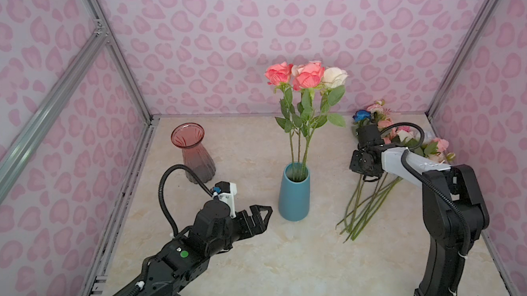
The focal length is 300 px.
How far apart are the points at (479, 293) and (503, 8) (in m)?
0.813
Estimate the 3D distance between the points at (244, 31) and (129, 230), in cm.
74.1
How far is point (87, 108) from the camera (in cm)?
90.0
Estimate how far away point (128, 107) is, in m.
1.143
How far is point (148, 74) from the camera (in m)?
1.114
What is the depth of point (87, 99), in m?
0.902
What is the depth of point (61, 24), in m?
0.795
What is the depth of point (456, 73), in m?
1.076
